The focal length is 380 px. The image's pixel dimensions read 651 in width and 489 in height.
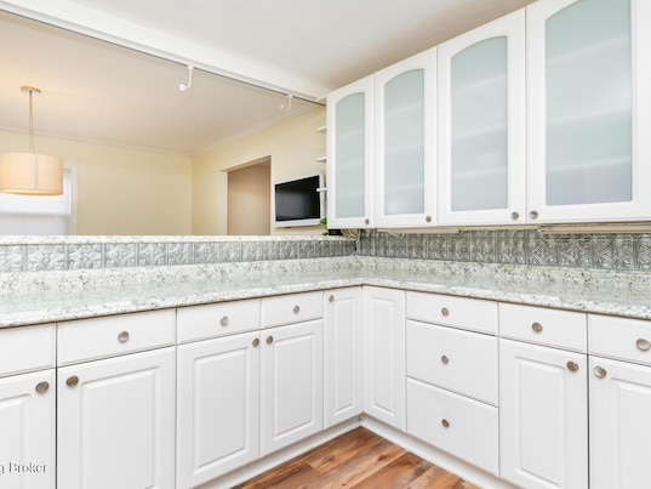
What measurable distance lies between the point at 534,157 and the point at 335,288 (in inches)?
41.7

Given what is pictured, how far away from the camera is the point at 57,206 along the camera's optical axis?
4.43 m

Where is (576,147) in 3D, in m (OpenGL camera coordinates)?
(0.98, 0.38, -1.53)

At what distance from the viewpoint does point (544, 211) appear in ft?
5.26

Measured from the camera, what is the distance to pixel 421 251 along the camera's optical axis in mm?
2386

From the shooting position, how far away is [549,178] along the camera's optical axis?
1594mm

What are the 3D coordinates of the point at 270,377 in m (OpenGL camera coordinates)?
(-0.25, -0.60, -1.69)

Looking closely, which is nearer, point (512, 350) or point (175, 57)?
point (512, 350)

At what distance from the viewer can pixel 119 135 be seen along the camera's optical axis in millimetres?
4299

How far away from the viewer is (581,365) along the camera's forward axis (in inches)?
53.4

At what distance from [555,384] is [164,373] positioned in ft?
4.68

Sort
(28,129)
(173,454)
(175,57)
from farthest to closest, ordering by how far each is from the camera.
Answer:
(28,129)
(175,57)
(173,454)

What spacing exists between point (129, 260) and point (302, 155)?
6.27 ft

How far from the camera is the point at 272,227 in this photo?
3.78 meters

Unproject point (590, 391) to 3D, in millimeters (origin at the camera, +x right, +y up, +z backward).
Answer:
(907, -502, -1337)

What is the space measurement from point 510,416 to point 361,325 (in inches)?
31.4

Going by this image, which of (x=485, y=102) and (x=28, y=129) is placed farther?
(x=28, y=129)

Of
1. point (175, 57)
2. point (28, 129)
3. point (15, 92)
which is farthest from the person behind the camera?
point (28, 129)

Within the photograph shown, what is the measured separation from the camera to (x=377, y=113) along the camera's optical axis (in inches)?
87.3

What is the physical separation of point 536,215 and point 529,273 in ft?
1.38

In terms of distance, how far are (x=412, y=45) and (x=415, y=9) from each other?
36 cm

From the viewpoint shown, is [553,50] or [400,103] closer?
[553,50]

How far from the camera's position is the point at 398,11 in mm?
1859
